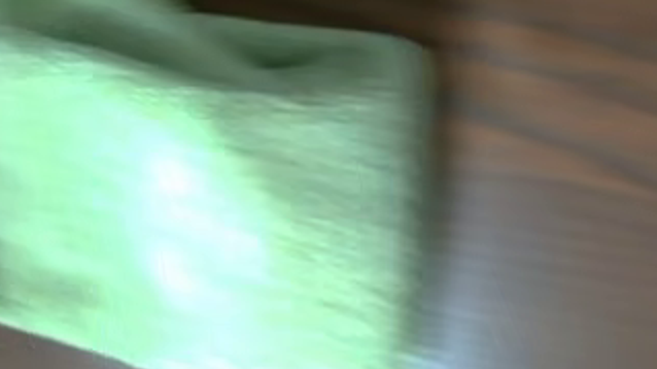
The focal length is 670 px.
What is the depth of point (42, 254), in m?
0.196
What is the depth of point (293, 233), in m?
0.168
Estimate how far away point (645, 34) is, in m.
0.186
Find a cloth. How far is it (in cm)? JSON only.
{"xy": [101, 102], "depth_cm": 16.5}
